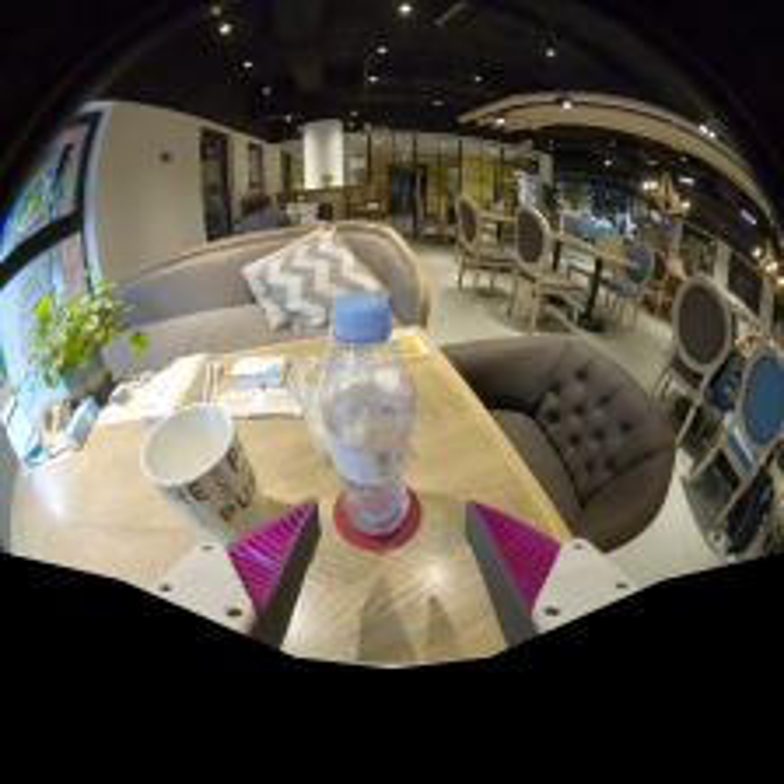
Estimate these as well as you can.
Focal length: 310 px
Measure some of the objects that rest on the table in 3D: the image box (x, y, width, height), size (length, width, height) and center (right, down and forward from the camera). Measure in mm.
1. white paper cup: [140, 402, 130, 140]; [96, 88, 130]; [-162, 89, 235] mm

